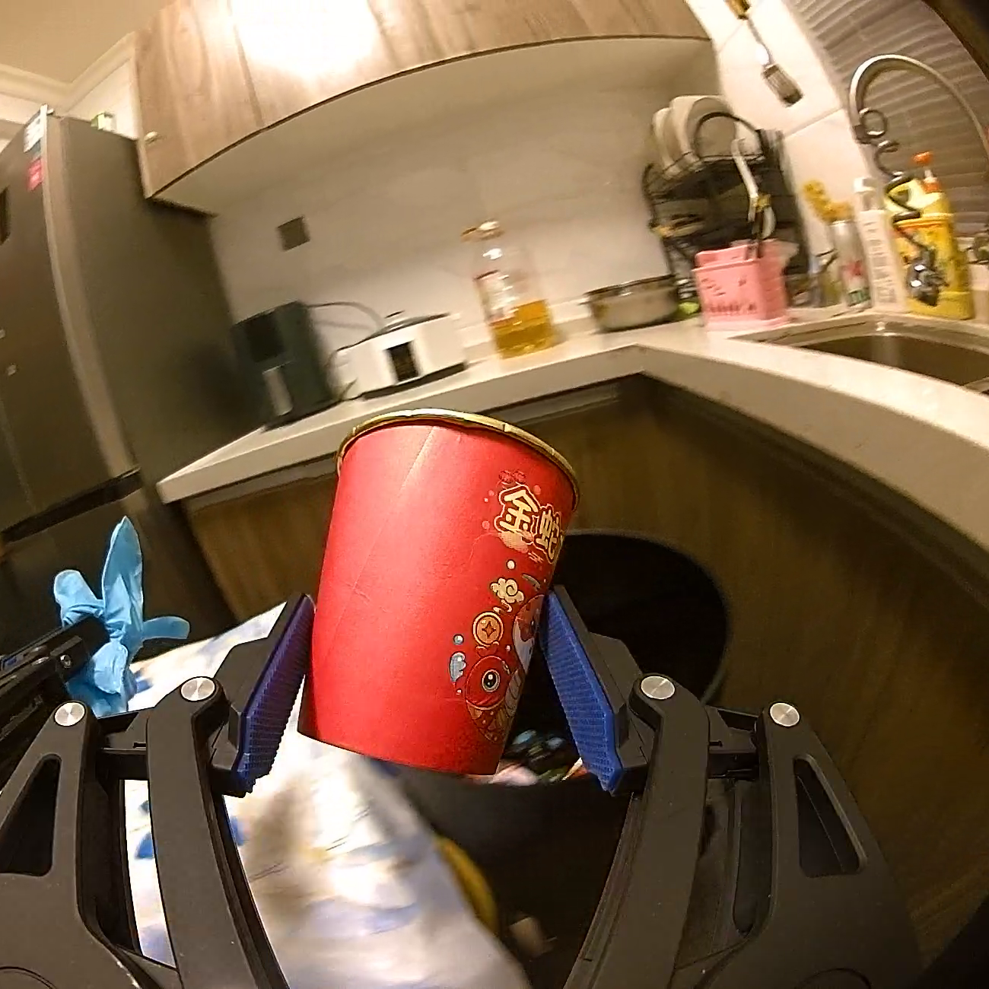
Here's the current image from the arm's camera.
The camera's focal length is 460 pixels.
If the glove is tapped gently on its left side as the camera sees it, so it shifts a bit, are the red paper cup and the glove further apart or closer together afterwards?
Closer together.
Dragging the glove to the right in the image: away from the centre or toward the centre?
Toward the centre.
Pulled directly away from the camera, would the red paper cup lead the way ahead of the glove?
No.
